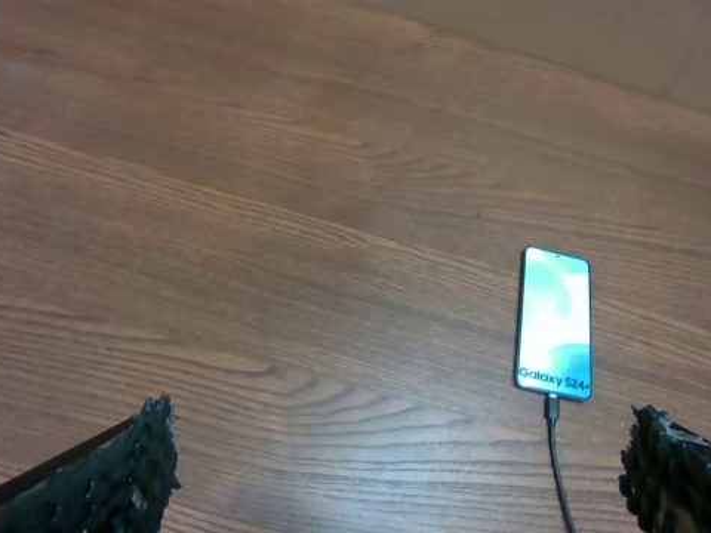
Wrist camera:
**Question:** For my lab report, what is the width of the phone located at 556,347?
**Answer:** approx. 7.5 cm

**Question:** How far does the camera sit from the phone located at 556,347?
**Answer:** approx. 47.3 cm

